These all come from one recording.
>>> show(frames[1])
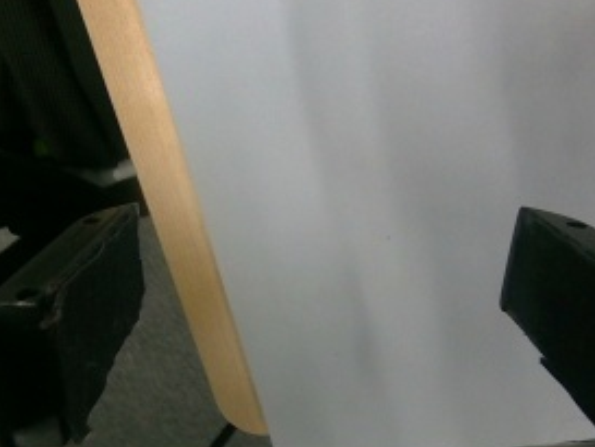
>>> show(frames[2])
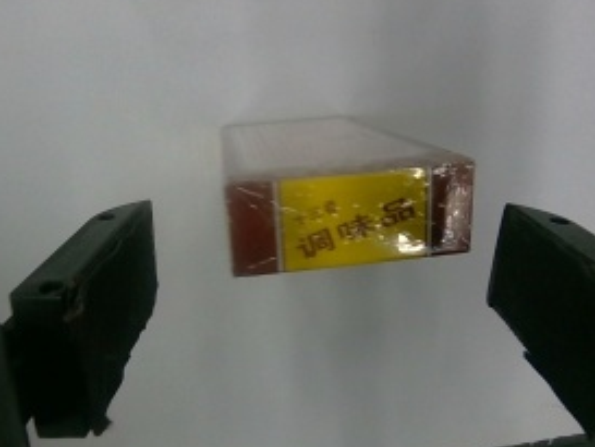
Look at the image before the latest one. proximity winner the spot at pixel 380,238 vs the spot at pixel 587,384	the spot at pixel 587,384
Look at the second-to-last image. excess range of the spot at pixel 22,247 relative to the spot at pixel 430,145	15 centimeters
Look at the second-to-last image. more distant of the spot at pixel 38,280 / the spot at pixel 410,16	the spot at pixel 410,16
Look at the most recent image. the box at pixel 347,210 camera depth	11 centimeters
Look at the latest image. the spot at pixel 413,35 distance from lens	22 centimeters
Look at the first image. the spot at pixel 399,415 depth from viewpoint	23 centimeters
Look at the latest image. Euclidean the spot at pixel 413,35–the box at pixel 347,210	14 centimeters
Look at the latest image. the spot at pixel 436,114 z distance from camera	23 centimeters
